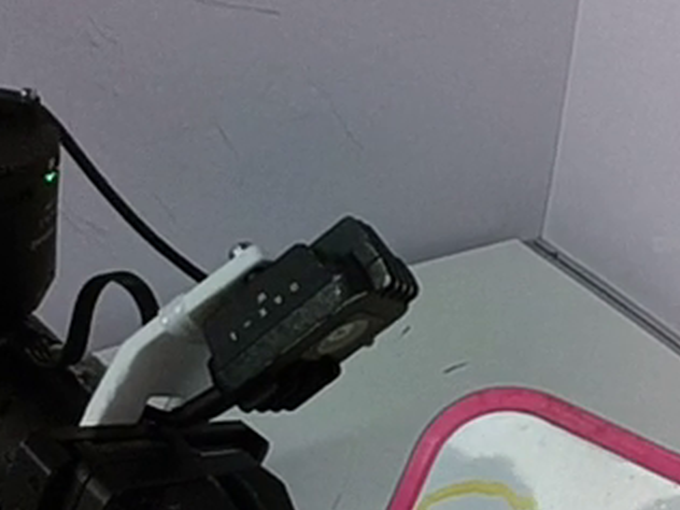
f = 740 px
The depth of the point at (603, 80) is 69.0 centimetres.
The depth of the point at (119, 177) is 56.9 centimetres.
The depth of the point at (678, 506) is 13.8 centimetres.
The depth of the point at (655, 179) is 65.2 centimetres.
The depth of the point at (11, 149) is 20.1 centimetres.
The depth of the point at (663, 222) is 65.3 centimetres.
